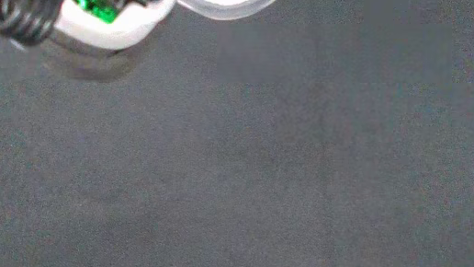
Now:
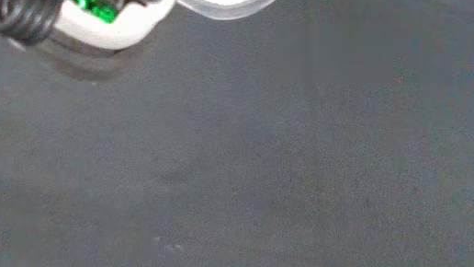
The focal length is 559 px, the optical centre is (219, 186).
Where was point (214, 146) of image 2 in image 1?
[178, 151]
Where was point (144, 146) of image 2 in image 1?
[77, 157]
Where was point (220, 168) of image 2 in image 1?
[185, 182]
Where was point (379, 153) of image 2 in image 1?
[413, 147]
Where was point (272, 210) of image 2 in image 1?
[257, 238]
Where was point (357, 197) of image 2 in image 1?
[382, 212]
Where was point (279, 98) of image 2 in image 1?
[273, 79]
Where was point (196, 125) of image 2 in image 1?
[153, 123]
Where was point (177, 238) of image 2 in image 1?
out of view
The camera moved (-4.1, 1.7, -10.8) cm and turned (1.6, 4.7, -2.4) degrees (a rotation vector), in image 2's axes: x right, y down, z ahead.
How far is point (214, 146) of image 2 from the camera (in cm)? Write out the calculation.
Same point in image 1: (178, 151)
Lens distortion: small
Without the rotation = (178, 151) rotated by (-1.6, -4.7, 2.4) degrees = (133, 164)
Parallax in x = 133 - 214 = -81 px
Pixels from centre = 133 - 219 = -86 px
Depth = (focal length * move right - pixels from centre * move ahead) / parallax = (559 * (-4.1) - (-86) * (-10.8)) / (-81) = (-2291.9 - 928.8) / (-81) = -3220.7 / (-81) = 39.8 cm
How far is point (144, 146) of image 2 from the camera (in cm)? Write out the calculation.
Same point in image 1: (77, 157)
Lens distortion: small
Without the rotation = (77, 157) rotated by (-1.6, -4.7, 2.4) degrees = (28, 165)
Parallax in x = 28 - 144 = -116 px
Pixels from centre = 28 - 219 = -191 px
Depth = (focal length * move right - pixels from centre * move ahead) / parallax = (559 * (-4.1) - (-191) * (-10.8)) / (-116) = (-2291.9 - 2062.8) / (-116) = -4354.7 / (-116) = 37.5 cm
